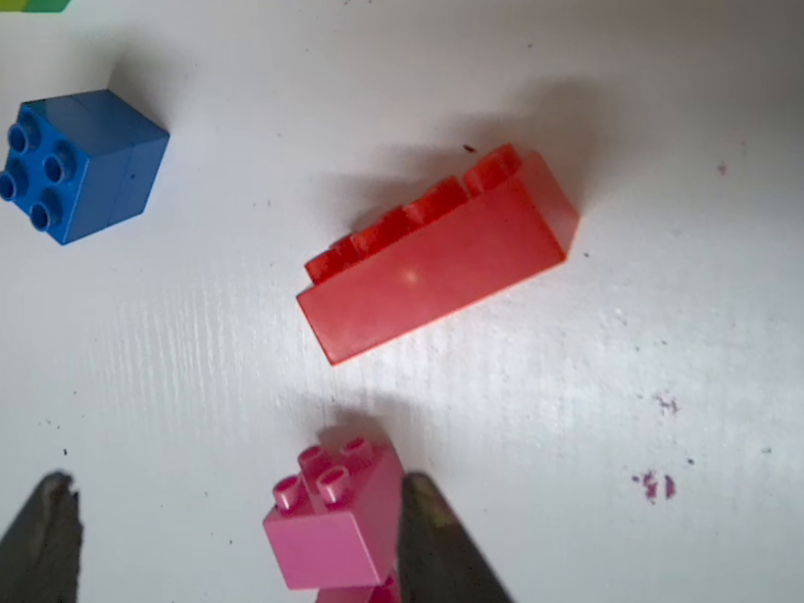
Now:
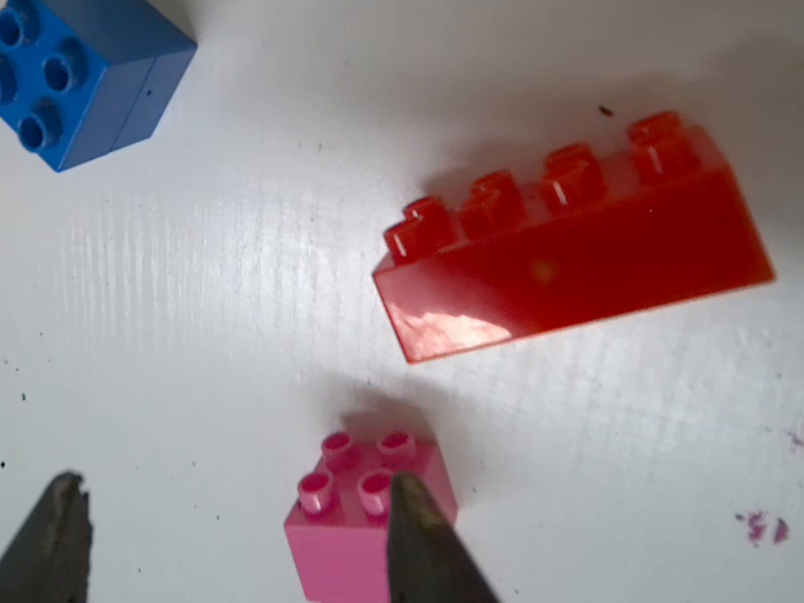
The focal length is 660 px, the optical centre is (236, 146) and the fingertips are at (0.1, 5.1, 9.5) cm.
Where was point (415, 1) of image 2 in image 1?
[320, 81]
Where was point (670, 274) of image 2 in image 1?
[499, 263]
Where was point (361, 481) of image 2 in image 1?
[320, 477]
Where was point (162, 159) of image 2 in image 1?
[152, 229]
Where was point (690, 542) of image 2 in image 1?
[603, 509]
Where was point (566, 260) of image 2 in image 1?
[424, 264]
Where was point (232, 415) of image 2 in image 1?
[230, 443]
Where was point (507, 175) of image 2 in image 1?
[400, 208]
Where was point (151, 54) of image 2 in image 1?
[128, 145]
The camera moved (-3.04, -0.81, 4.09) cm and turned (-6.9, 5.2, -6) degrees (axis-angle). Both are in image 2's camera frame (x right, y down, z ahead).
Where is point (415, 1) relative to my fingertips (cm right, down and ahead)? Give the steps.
Match in image 1: (320, 81)
Lens distortion: small
Corrected for the turn = (320, 81) rotated by (6.9, -5.2, 6) degrees = (271, 7)
Disparity in x = 271 − 415 = -144 px
Pixels from centre = 271 − 236 = 35 px
Depth = (focal length × move right − pixels from centre × move ahead) ÷ disparity = (660 × (-3.04) − 35 × 4.09) ÷ (-144) = (-2006.4 − 143.15) ÷ (-144) = -2149.55 ÷ (-144) = 14.9 cm
Right of the camera ≈ 4.0 cm
Down from the camera ≈ -3.0 cm
Offset = (right, down, depth) − fingertips = (4.0, -3.0, 14.9) − (0.1, 5.1, 9.5) = (3.9, -8.1, 5.4) cm
If I closed now, would that point be between the fingertips? no
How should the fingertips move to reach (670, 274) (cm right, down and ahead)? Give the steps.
Match in image 1: (499, 263)
Lens distortion: small
Corrected for the turn = (499, 263) rotated by (6.9, -5.2, 6) degrees = (420, 203)
Disparity in x = 420 − 670 = -250 px
Pixels from centre = 420 − 236 = 184 px
Depth = (focal length × move right − pixels from centre × move ahead) ÷ disparity = (660 × (-3.04) − 184 × 4.09) ÷ (-250) = (-2006.4 − 752.56) ÷ (-250) = -2758.96 ÷ (-250) = 11.0 cm
Right of the camera = (x − centre x) × depth ÷ focal length = (670 − 236) × 11.0 ÷ 660 = 7.2 cm
Down from the camera = (y − centre y) × depth ÷ focal length = (274 − 146) × 11.0 ÷ 660 = 2.1 cm
Offset = (right, down, depth) − fingertips = (7.2, 2.1, 11.0) − (0.1, 5.1, 9.5) = (7.1, -3.0, 1.5) cm
If I closed now, would that point be between the fingertips? no
